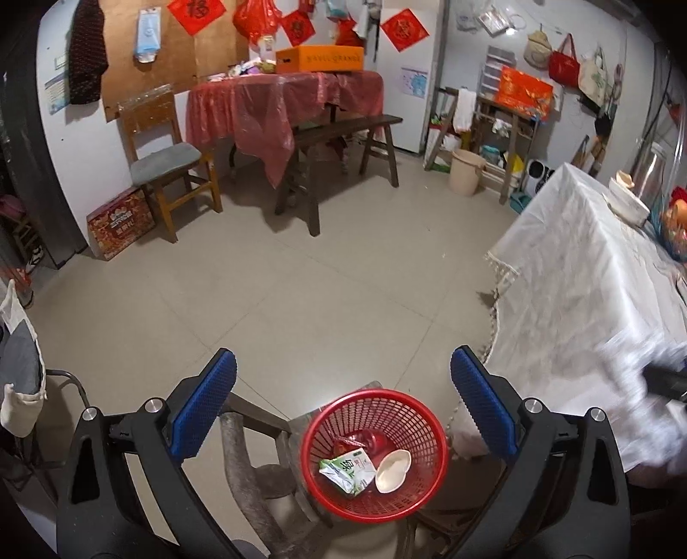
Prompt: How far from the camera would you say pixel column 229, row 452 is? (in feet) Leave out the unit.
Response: 0.8

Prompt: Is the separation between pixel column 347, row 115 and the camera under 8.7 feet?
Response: yes

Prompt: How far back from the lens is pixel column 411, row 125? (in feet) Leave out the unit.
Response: 6.8

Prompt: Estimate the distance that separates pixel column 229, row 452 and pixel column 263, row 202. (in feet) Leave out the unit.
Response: 4.9

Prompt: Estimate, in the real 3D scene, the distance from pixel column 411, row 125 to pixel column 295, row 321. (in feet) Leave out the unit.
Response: 6.7

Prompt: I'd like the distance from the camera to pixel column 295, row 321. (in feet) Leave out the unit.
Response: 3.2

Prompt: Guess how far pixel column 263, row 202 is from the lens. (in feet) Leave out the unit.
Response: 5.0

